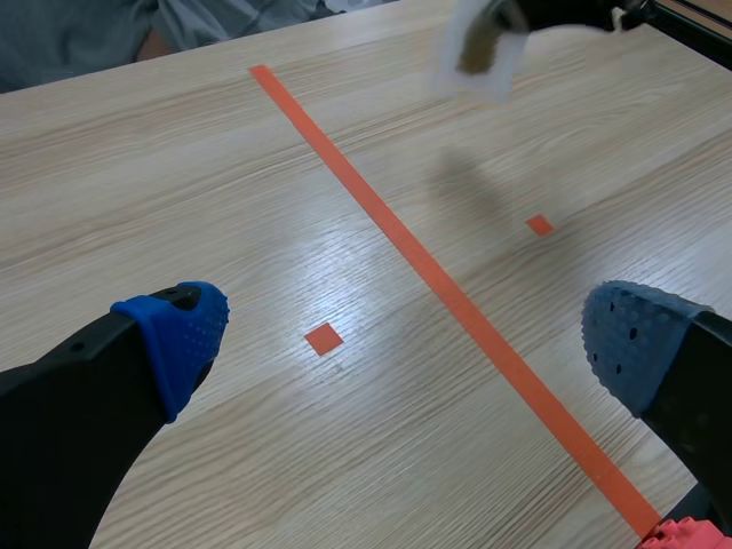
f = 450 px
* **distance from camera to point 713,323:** 3.0 in
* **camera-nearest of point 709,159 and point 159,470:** point 159,470
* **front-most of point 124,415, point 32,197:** point 124,415
